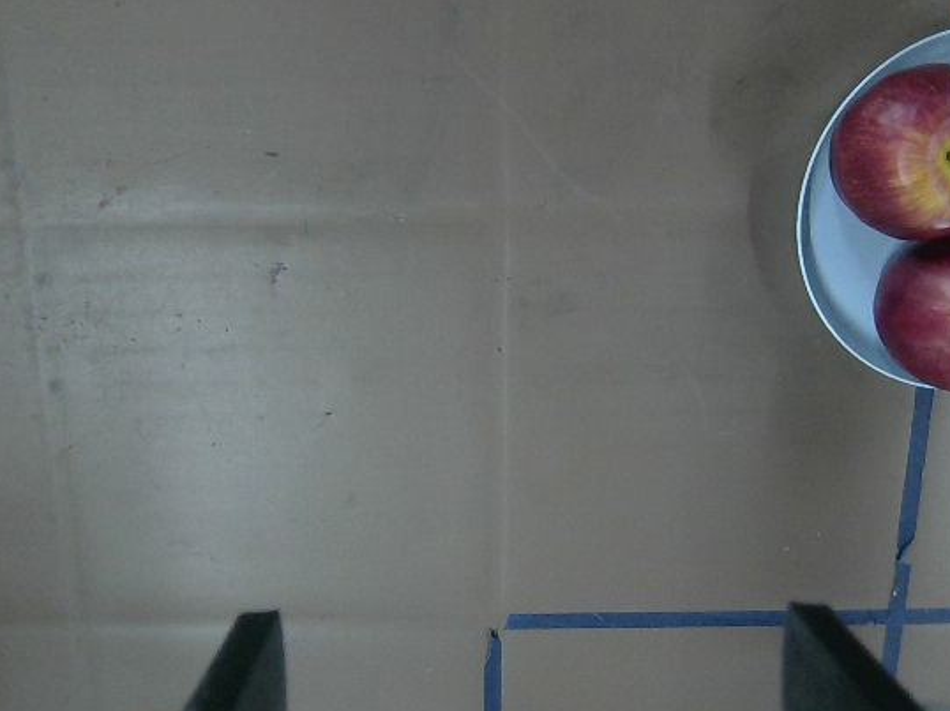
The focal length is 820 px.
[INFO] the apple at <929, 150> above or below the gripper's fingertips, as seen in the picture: above
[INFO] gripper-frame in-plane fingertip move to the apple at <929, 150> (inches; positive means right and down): 7.3, -4.6
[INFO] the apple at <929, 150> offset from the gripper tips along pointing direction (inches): 8.2
